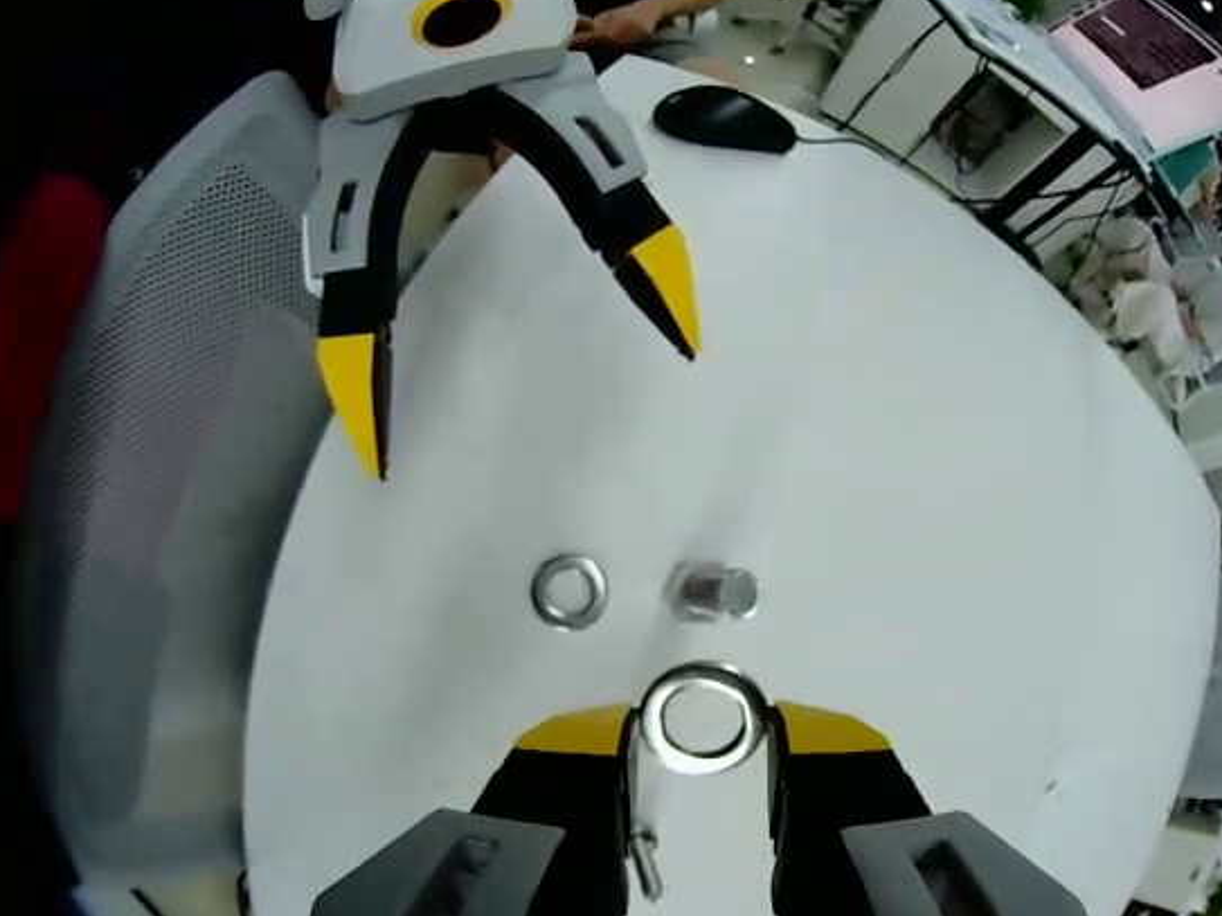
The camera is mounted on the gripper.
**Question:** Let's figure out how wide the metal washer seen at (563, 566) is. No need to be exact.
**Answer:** Around 36mm

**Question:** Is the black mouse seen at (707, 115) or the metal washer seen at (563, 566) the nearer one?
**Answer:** The metal washer

